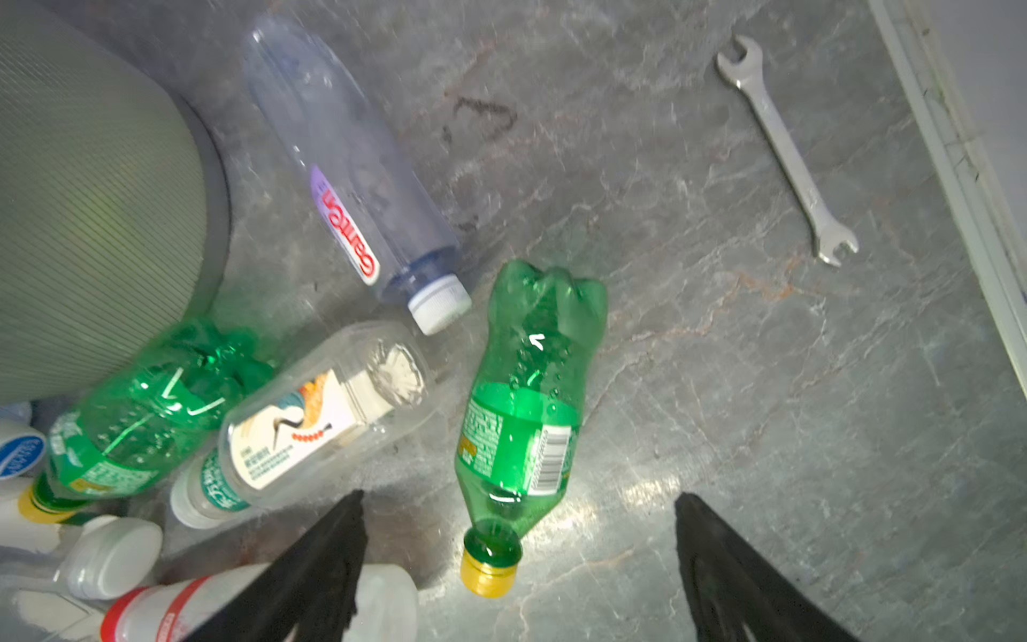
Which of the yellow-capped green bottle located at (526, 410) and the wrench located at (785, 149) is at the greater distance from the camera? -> the wrench
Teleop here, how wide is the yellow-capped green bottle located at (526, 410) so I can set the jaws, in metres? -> 0.057 m
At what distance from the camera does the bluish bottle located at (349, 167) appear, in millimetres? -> 187 mm
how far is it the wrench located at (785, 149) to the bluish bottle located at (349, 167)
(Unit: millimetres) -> 247 mm
